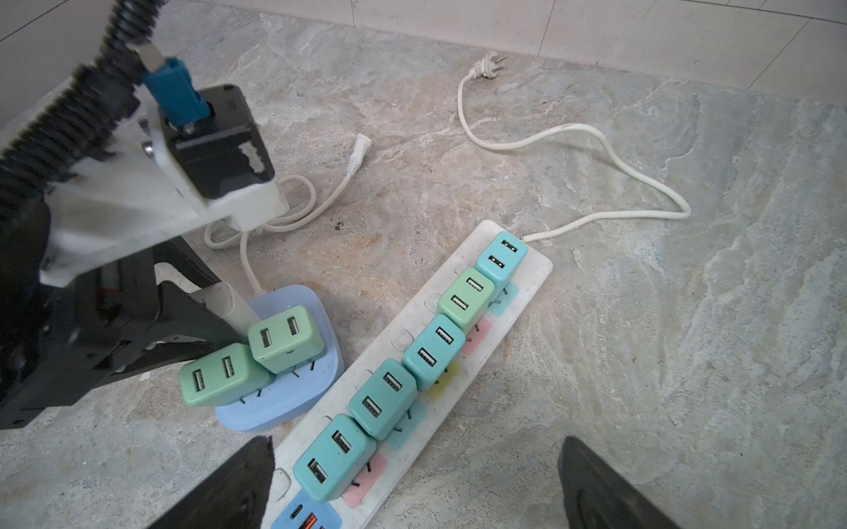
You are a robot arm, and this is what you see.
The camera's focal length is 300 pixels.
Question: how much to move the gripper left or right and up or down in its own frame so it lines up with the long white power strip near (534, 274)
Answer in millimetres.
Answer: 110 mm right, 28 mm down

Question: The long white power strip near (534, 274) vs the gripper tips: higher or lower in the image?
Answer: higher

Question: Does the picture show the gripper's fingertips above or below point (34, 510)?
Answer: above

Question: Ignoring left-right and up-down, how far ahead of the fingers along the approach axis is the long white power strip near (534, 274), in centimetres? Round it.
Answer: approx. 18 cm

